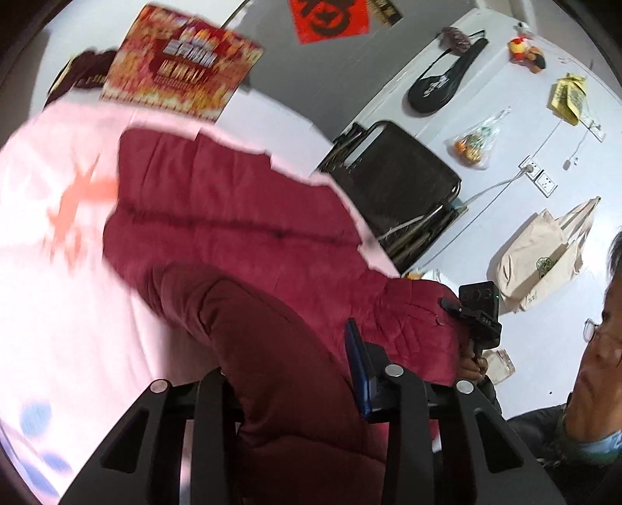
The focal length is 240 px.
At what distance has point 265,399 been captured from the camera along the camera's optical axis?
0.222 feet

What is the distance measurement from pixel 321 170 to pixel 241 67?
1.952 ft

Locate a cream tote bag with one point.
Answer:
(544, 256)

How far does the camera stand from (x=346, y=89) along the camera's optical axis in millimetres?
883

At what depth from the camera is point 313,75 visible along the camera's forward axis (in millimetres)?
774

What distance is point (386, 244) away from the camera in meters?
0.83

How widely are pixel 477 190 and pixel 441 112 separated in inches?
14.83

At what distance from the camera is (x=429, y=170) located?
816 millimetres

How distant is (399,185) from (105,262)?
974mm

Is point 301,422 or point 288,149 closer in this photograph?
point 301,422

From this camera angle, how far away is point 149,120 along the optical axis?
0.38 meters

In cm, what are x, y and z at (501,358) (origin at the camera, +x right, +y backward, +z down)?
(72.5, -64.6, 35.9)

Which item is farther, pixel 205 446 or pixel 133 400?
pixel 133 400

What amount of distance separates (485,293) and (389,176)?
0.71 m

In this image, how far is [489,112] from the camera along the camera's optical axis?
2.220 feet

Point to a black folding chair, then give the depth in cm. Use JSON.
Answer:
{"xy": [404, 183], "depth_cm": 88.4}

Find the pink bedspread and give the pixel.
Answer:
[70, 272]

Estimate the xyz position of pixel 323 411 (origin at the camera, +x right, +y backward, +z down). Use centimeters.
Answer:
(0.4, -7.1, 5.0)

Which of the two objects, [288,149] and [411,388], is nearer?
[411,388]

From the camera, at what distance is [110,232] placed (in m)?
0.16

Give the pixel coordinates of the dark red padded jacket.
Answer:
(218,210)
